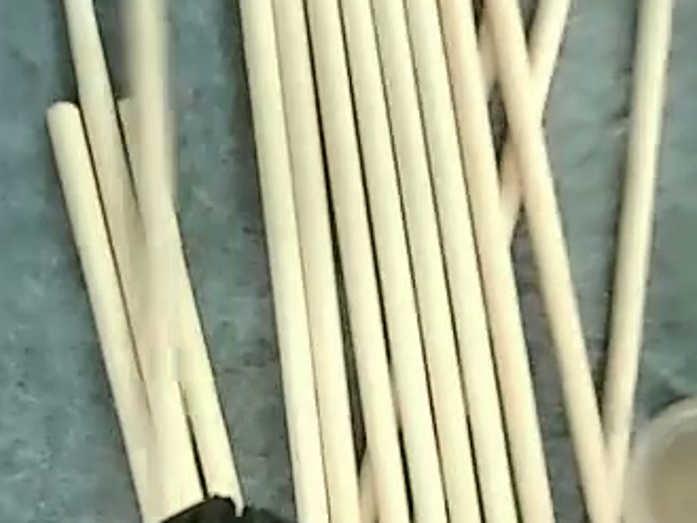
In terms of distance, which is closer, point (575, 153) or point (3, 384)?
point (3, 384)

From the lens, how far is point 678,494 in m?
0.17

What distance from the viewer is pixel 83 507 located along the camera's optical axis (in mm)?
165

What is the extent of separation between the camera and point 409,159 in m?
0.17

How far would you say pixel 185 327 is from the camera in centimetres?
16.7

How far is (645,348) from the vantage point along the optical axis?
0.19 m

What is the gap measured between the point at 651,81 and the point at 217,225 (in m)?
0.09

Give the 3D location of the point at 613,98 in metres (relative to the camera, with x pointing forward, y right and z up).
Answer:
(0.188, 0.050, 0.031)

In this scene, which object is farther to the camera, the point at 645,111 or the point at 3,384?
the point at 645,111

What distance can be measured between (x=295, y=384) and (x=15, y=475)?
0.05 meters

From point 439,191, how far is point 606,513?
69mm

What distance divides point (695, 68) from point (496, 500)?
3.61 inches

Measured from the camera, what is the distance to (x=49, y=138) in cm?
16.7

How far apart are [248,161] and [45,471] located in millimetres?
66

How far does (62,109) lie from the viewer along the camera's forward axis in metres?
0.16

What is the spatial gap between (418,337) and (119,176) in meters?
0.06

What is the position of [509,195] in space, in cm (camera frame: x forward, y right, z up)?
(18.0, 3.0, 1.2)

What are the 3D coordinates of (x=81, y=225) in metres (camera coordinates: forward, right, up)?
(0.164, -0.046, 0.006)

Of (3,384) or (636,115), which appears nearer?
(3,384)

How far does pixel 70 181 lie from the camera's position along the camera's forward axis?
164 millimetres

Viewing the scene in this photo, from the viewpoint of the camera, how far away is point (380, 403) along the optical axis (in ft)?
0.56
